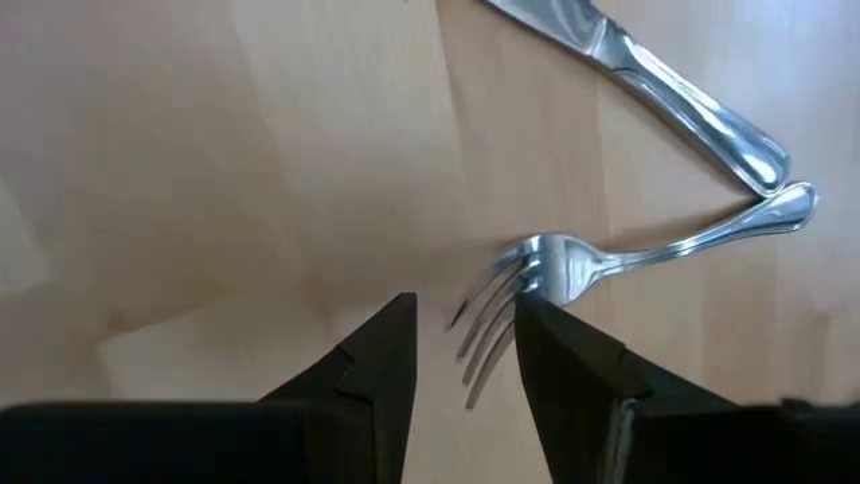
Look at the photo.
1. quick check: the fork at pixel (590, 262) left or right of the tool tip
right
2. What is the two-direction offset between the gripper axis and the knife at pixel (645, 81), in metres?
0.056 to the right, 0.055 up
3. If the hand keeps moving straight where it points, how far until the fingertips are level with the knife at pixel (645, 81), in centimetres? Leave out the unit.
4.5
